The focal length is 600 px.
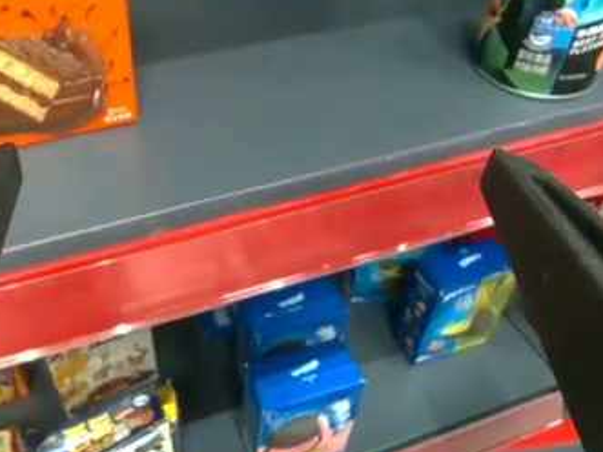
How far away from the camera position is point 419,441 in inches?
25.49

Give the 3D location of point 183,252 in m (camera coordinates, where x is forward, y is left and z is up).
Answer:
(0.254, 0.051, -0.012)

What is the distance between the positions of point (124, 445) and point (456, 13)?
386 mm

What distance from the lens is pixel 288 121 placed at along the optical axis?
0.313 metres

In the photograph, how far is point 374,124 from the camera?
1.046 ft

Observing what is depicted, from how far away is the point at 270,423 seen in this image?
0.524 meters

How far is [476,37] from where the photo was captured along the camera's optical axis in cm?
39.7

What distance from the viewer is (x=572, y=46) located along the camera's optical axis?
0.331 meters

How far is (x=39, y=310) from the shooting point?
23.3 cm

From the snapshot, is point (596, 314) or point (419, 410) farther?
point (419, 410)

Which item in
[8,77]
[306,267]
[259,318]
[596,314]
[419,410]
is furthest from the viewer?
[419,410]

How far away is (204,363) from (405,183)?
435 mm

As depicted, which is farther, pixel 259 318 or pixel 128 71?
pixel 259 318

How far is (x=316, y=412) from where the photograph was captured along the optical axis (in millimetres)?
540

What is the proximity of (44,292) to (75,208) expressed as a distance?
1.57 inches

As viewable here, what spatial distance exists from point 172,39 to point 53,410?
425 mm

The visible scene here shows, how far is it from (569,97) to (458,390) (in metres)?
0.420

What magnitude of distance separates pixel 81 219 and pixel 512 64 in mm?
247

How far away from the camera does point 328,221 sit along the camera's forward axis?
0.284 m

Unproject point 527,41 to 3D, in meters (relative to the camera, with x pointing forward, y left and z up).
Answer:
(0.332, -0.117, 0.097)

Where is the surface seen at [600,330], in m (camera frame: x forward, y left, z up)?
(0.094, -0.042, -0.015)

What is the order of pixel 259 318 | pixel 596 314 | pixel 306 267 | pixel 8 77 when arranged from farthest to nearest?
pixel 259 318 > pixel 306 267 > pixel 8 77 > pixel 596 314

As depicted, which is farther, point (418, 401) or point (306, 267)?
point (418, 401)
